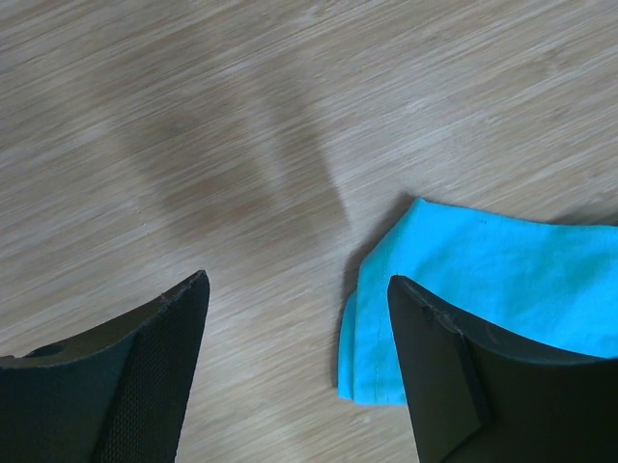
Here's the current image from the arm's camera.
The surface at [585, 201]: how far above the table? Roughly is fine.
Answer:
0 in
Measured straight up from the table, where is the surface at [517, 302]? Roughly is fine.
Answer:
1 in
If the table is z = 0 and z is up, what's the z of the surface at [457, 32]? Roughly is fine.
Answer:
0 in
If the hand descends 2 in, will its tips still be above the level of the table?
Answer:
no
